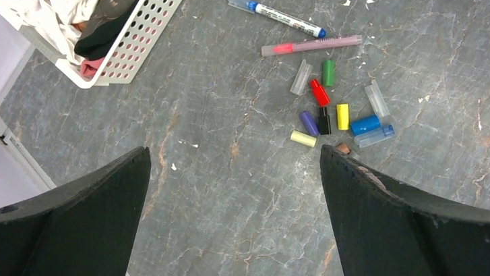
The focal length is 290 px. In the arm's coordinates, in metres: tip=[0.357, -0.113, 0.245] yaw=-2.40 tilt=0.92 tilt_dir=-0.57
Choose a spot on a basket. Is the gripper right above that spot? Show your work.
Basket: at (149, 27)
Where the gripper would land: (294, 128)
Error right in the image ≈ -0.180 m
Error up in the image ≈ 0.134 m
Image right, in the arm's axes = (cos(yaw), sin(yaw)) = (cos(-2.40), sin(-2.40)) = (-0.737, -0.675)
Image up, in the arm's axes = (-sin(yaw), cos(yaw)) = (0.675, -0.737)
Move = error right · image right + error up · image up = -0.180 · (-0.737, -0.675) + 0.134 · (0.675, -0.737) = (0.223, 0.023) m
New position = tip + move = (0.357, -0.113) + (0.223, 0.023) = (0.580, -0.090) m
Length of the move = √(0.223² + 0.023²) = 0.224 m
Lined up (within 0.02 m)? 0.224 ≥ 0.02, so no
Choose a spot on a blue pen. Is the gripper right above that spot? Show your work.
Blue pen: at (277, 17)
Where the gripper would land: (294, 128)
Error right in the image ≈ -0.017 m
Error up in the image ≈ 0.138 m
Image right, in the arm's axes = (cos(yaw), sin(yaw)) = (cos(-2.40), sin(-2.40)) = (-0.737, -0.675)
Image up, in the arm's axes = (-sin(yaw), cos(yaw)) = (0.675, -0.737)
Move = error right · image right + error up · image up = -0.017 · (-0.737, -0.675) + 0.138 · (0.675, -0.737) = (0.106, -0.090) m
New position = tip + move = (0.357, -0.113) + (0.106, -0.090) = (0.463, -0.203) m
Length of the move = √(0.106² + (-0.090)²) = 0.139 m
Lined up (within 0.02 m)? 0.139 ≥ 0.02, so no
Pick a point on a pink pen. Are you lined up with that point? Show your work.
Pink pen: at (312, 44)
Where the gripper would land: (294, 128)
Error right in the image ≈ 0.025 m
Error up in the image ≈ 0.101 m
Image right, in the arm's axes = (cos(yaw), sin(yaw)) = (cos(-2.40), sin(-2.40)) = (-0.737, -0.675)
Image up, in the arm's axes = (-sin(yaw), cos(yaw)) = (0.675, -0.737)
Move = error right · image right + error up · image up = 0.025 · (-0.737, -0.675) + 0.101 · (0.675, -0.737) = (0.050, -0.091) m
New position = tip + move = (0.357, -0.113) + (0.050, -0.091) = (0.407, -0.204) m
Length of the move = √(0.050² + (-0.091)²) = 0.104 m
Lined up (within 0.02 m)? 0.104 ≥ 0.02, so no
